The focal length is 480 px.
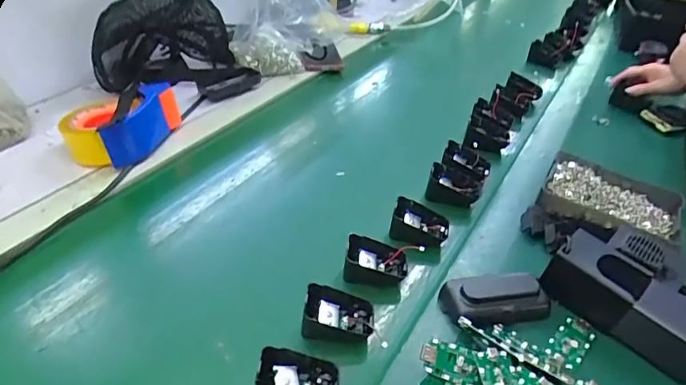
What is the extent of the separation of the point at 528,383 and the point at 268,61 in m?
0.696

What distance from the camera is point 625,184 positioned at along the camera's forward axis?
644 millimetres

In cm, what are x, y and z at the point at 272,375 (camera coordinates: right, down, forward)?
(-5.9, 15.2, 40.0)

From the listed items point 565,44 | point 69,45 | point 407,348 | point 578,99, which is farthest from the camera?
point 565,44

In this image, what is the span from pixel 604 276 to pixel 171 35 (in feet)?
2.640

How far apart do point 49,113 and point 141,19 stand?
245mm

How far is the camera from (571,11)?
1.340 metres

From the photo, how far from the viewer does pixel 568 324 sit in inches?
19.21

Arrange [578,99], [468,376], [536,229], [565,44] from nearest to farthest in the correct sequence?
[468,376]
[536,229]
[578,99]
[565,44]

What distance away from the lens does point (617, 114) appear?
2.849 ft

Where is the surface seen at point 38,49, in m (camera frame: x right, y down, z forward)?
(-0.517, -0.242, 0.819)

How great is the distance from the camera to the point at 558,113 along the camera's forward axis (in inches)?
33.35

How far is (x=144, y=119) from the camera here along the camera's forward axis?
25.36 inches

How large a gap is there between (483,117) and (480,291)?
0.367 m

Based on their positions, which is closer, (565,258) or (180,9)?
(565,258)

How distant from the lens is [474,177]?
0.657 m

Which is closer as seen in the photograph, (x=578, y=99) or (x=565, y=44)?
(x=578, y=99)

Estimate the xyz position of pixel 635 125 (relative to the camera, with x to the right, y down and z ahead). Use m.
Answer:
(0.523, -0.120, 0.864)

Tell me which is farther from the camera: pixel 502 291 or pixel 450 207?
pixel 450 207

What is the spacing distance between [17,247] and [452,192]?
0.500 metres

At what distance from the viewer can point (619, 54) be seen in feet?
3.863

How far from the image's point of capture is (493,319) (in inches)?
18.45

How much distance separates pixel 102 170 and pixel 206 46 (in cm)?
35.8
